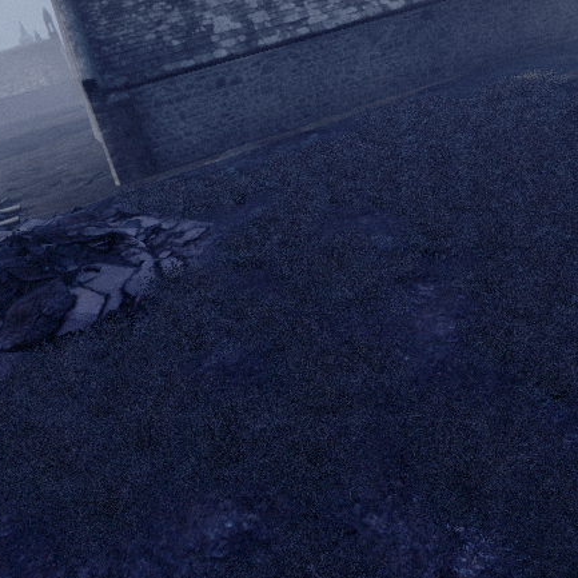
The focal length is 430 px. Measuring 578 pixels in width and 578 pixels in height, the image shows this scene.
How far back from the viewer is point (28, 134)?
1373 inches

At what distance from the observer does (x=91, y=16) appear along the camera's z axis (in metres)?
13.4

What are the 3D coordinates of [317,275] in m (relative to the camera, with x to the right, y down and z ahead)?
(0.37, -0.19, 6.25)

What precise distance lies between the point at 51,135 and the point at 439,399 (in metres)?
34.9

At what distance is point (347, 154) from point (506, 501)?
30.3 feet

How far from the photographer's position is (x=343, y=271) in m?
6.04

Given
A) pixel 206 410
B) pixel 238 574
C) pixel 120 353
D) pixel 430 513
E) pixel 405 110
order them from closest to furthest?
1. pixel 238 574
2. pixel 430 513
3. pixel 206 410
4. pixel 120 353
5. pixel 405 110

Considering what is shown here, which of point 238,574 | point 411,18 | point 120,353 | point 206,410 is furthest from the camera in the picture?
point 411,18

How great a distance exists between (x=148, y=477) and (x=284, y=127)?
14.5 m

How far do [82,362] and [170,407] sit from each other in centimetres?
160

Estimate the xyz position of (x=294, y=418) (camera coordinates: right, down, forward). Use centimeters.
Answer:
(3, 122, 406)

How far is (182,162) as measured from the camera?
14.7 metres

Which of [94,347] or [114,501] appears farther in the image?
[94,347]

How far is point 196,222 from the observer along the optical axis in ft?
31.5

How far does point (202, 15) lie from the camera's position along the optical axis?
14190 mm

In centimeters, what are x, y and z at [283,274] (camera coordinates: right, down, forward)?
(-11, -22, 644)

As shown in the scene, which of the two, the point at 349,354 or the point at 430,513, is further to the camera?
the point at 349,354

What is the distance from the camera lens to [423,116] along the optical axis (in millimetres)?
12463

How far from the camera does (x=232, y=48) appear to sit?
548 inches

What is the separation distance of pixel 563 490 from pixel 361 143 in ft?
32.2

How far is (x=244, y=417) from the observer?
4173 millimetres

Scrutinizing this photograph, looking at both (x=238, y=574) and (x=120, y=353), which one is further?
(x=120, y=353)

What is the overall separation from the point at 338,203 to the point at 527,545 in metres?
6.80
